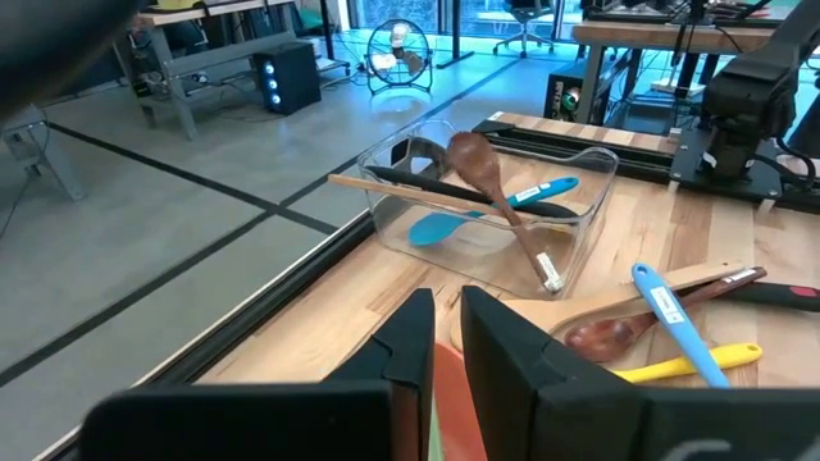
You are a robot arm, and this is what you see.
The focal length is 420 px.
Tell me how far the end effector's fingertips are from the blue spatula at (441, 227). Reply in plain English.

14.5 inches, roughly.

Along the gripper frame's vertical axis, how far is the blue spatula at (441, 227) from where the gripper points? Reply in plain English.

The gripper should go 3.9 inches down.

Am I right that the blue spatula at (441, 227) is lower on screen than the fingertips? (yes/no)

No.

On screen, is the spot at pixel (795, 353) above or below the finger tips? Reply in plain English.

In the picture, the spot at pixel (795, 353) is below the finger tips.

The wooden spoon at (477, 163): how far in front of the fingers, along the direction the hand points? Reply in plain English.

I'd say 14.1 inches.

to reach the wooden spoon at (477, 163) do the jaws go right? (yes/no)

yes

